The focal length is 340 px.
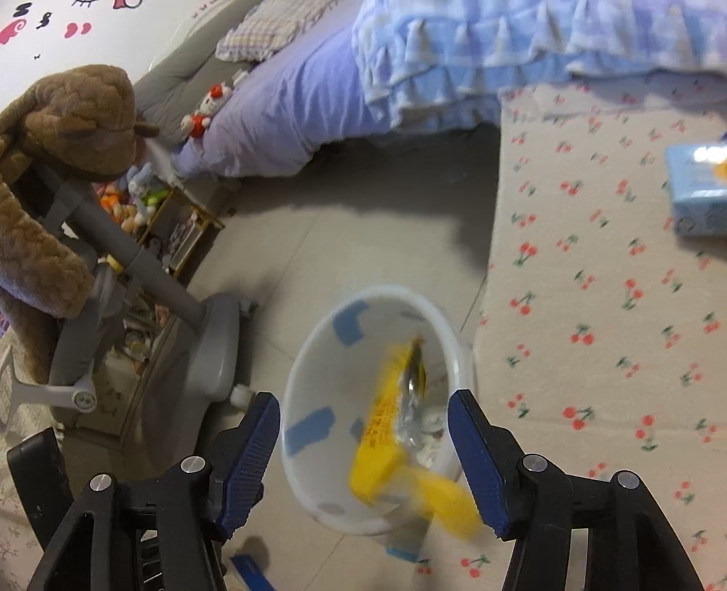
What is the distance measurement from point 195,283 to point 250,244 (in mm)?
405

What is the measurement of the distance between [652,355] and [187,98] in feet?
5.328

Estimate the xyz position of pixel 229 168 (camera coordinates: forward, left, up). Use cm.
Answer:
(106.7, 49.1, 49.3)

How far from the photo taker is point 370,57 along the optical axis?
353 millimetres

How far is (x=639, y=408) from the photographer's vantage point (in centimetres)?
12.6

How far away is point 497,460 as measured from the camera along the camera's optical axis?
0.065 m

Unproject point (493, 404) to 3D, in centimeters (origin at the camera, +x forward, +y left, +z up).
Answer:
(17.8, -7.1, -5.5)

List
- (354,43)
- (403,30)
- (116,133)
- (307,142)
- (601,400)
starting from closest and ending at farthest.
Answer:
(601,400)
(403,30)
(354,43)
(116,133)
(307,142)

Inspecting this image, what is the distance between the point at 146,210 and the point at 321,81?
42.29 inches

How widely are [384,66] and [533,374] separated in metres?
0.378

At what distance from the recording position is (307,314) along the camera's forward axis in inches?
31.92

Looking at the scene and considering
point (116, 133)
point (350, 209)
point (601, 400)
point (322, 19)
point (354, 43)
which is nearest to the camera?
point (601, 400)

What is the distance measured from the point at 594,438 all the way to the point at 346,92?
0.608m

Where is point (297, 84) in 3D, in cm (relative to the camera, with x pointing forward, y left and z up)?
(57.7, 14.2, 45.5)

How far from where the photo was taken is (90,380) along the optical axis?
1.813 feet

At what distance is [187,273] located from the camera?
56.08 inches

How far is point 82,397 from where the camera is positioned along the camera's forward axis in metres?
0.514

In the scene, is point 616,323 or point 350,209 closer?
point 616,323

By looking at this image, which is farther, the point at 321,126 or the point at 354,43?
the point at 321,126

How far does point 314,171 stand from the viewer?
3.718 ft

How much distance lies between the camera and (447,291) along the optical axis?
608mm

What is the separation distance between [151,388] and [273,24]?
1559 millimetres
